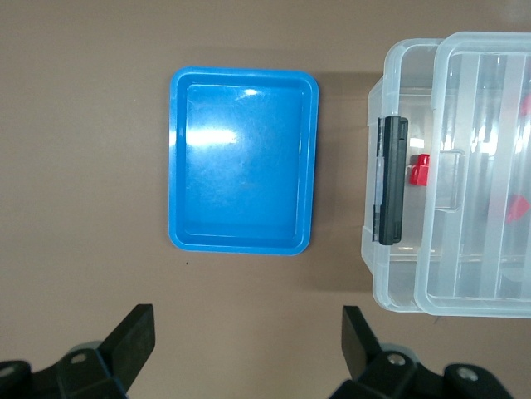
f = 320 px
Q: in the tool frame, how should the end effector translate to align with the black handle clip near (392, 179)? right by 18.0 centimetres / up by 6.9 centimetres
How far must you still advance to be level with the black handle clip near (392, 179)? 28.4 centimetres
